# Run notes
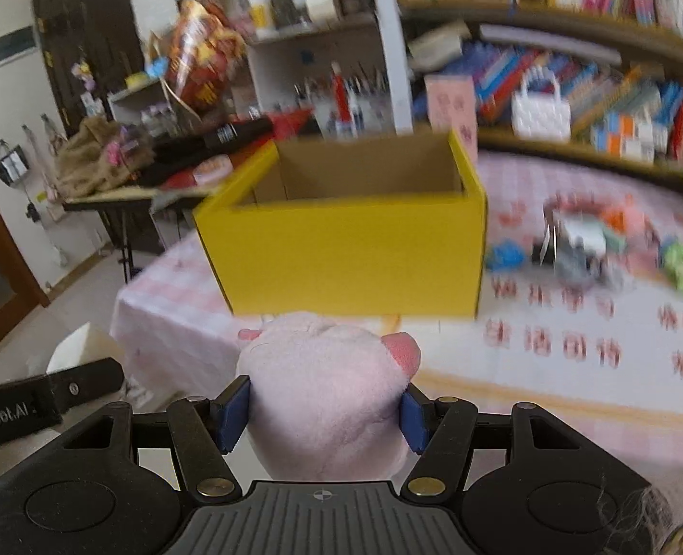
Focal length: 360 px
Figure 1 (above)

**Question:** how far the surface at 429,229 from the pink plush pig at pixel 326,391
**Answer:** around 7.1 inches

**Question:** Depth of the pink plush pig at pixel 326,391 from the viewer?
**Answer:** around 4.4 inches

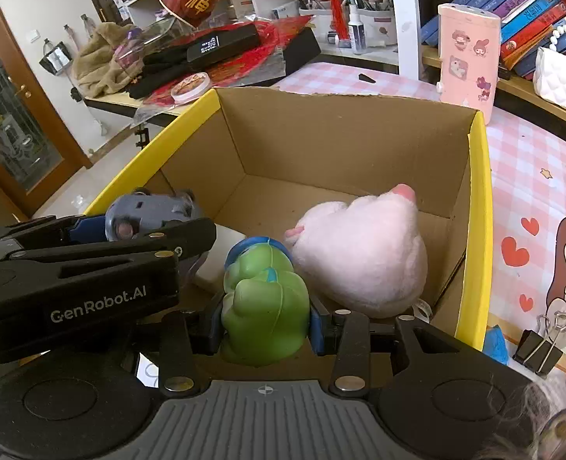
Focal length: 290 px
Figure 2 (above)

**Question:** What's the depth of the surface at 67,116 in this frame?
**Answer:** around 67.9 inches

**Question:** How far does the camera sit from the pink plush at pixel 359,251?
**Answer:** around 6.6 inches

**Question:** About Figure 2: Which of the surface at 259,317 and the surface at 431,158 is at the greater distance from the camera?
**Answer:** the surface at 431,158

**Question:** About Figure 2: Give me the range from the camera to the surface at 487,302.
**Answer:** around 3.4 inches

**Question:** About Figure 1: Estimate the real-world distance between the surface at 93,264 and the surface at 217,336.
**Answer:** around 98.6 inches

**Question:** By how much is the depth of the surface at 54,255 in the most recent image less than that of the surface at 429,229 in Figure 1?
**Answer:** 7.1 inches

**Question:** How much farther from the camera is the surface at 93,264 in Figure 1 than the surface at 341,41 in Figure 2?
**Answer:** 64.1 inches

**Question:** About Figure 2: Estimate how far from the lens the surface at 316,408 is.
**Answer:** around 2.0 inches

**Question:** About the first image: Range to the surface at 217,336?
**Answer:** around 13.2 inches

